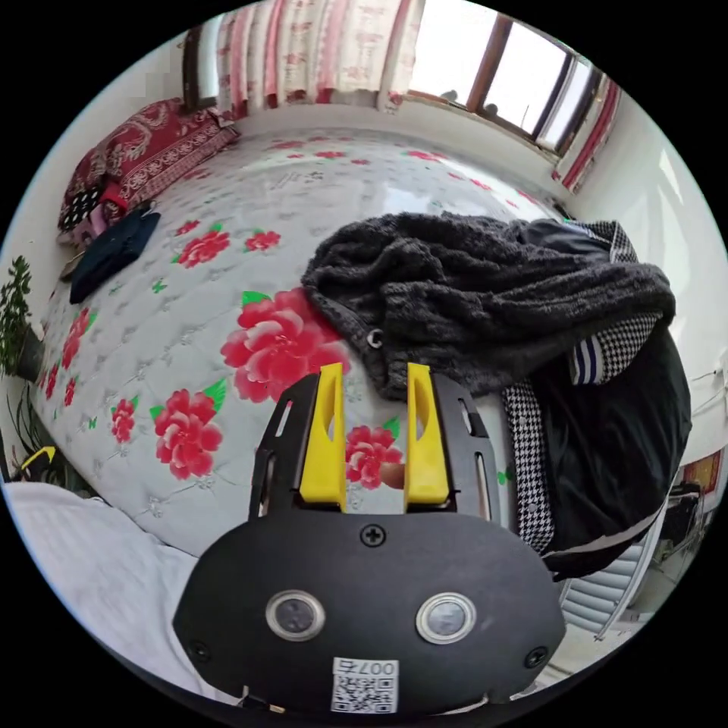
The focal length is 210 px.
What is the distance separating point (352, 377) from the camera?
325 millimetres

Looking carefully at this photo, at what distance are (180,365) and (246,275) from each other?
0.223 m

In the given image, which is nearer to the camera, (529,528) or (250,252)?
(529,528)

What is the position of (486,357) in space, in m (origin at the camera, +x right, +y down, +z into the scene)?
(0.201, -0.025, 0.324)

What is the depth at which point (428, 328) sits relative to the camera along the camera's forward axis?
29.7 cm

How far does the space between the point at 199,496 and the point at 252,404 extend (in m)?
0.175

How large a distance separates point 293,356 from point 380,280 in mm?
197

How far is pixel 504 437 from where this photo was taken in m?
0.312

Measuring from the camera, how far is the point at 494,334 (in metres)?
0.310

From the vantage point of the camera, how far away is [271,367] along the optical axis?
12.54 inches

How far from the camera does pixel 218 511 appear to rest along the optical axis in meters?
0.231

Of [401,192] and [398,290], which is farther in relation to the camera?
[401,192]

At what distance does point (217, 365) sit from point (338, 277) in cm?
25.9

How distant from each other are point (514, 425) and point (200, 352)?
55.5 centimetres

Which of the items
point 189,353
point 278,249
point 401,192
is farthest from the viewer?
point 401,192

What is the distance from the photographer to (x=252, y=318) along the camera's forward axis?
1.132 feet

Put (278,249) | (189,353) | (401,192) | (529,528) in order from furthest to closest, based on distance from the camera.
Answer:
1. (401,192)
2. (278,249)
3. (189,353)
4. (529,528)

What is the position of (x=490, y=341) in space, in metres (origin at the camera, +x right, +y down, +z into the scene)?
(0.209, -0.052, 0.322)

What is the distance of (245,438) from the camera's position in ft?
0.908

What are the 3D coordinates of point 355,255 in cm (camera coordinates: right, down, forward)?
(-2.1, -22.0, 36.5)

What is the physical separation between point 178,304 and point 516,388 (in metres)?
0.693

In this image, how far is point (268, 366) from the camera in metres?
0.318

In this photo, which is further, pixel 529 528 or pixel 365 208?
pixel 365 208
